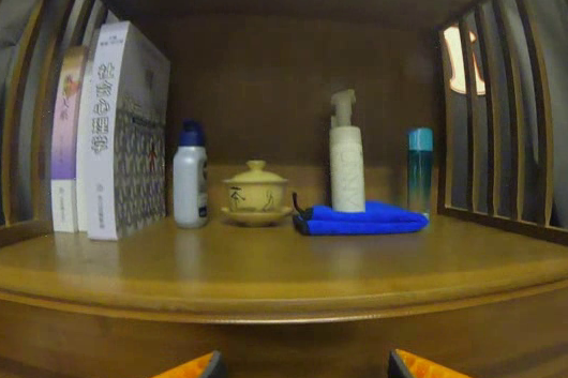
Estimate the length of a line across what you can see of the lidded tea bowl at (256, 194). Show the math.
True size ≈ 7.8 cm
Opposite edges: (225, 193), (290, 193)
Apparent size = 290 − 225 = 65 px
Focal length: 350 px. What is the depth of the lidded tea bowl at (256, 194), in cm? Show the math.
Distance from the camera = focal length × true size / apparent size = 350 × 7.8 / 65 = 42.0 cm
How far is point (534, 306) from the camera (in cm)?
19.1
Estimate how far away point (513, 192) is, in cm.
36.7
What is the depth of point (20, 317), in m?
0.149
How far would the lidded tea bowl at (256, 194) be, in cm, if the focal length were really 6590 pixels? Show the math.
Distance from the camera = focal length × true size / apparent size = 6590 × 7.8 / 65 = 790.8 cm
